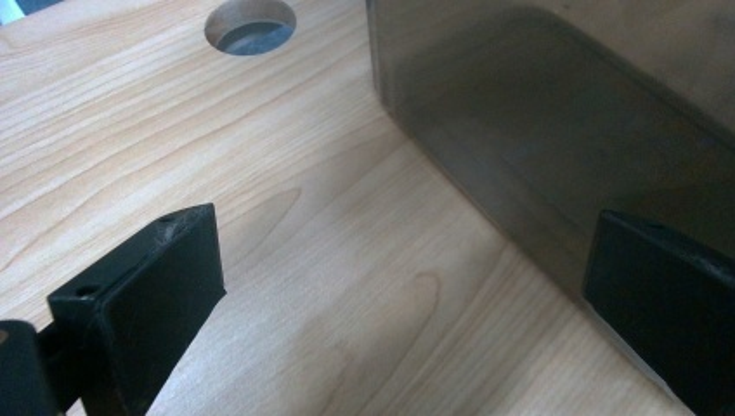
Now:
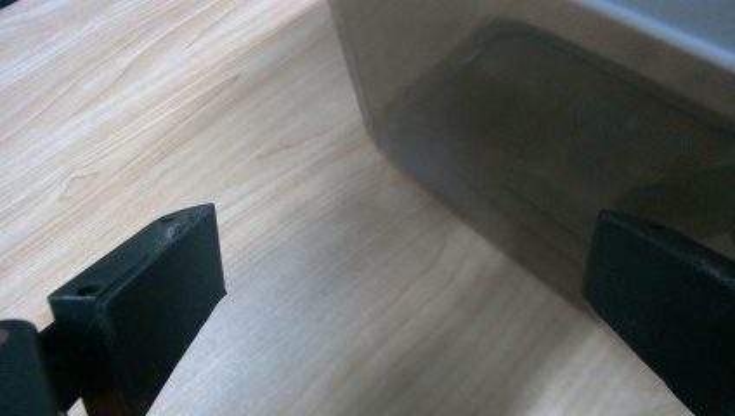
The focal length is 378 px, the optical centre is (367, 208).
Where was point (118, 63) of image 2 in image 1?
out of view
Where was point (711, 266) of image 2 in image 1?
on the gripper
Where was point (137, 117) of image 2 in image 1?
out of view
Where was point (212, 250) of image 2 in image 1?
on the gripper
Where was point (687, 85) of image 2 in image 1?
on the gripper
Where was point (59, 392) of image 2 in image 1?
on the gripper
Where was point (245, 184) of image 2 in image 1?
out of view
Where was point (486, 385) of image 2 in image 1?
out of view
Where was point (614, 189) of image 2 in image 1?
on the gripper
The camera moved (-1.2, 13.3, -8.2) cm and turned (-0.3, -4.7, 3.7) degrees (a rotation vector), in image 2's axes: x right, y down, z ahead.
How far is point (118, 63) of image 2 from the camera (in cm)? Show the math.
Same point in image 1: out of view, so can't triangulate
Estimated depth: about 23.5 cm
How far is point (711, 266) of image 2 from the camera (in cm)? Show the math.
Same point in image 1: it moves with the camera, so can't triangulate
Estimated depth: about 6.4 cm
